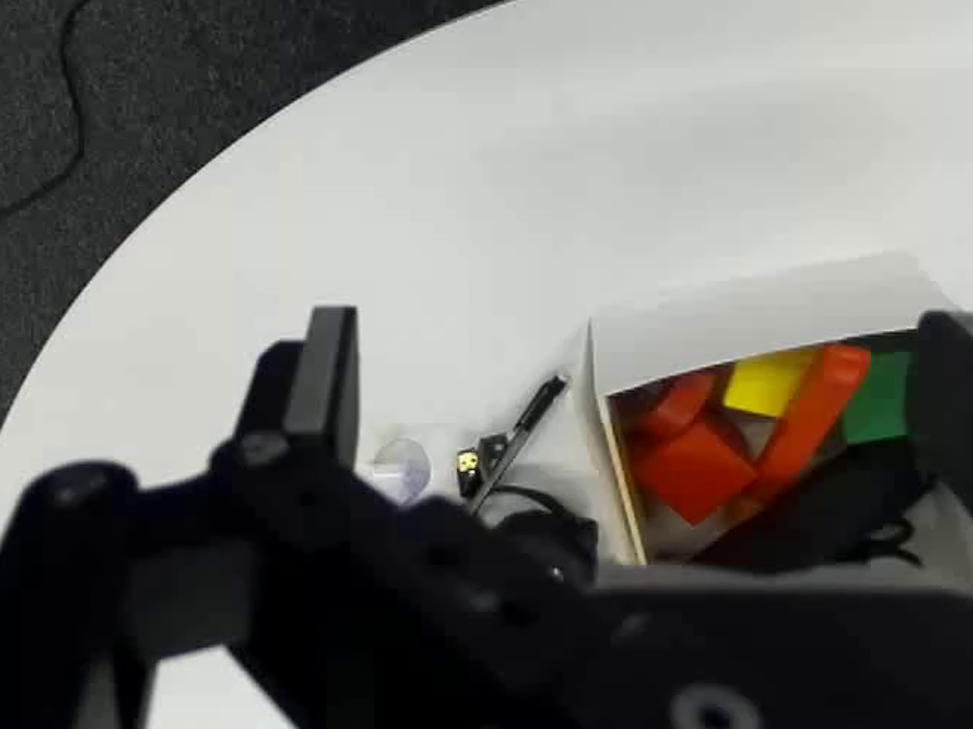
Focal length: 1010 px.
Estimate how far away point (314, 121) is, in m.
0.59
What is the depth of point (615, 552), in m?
0.65
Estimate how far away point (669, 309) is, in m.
0.57
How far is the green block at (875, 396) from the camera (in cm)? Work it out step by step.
Physical span ≈ 4.9 cm
Endpoints: (872, 441), (878, 354)
Apparent span = √((878 - 872)² + (441 - 354)²) = 87 px
Distance = focal length × physical span / apparent span = 1010 × 4.9 / 87 = 56.9 cm
